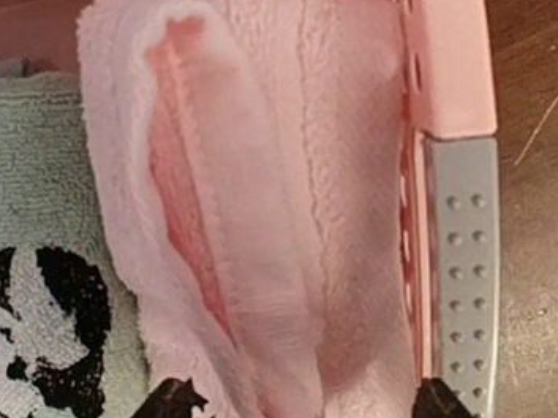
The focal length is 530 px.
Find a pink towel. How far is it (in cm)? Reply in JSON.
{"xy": [271, 106], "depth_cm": 10.3}
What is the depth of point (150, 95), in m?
0.100
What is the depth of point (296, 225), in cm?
10.5
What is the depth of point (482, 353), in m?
0.088
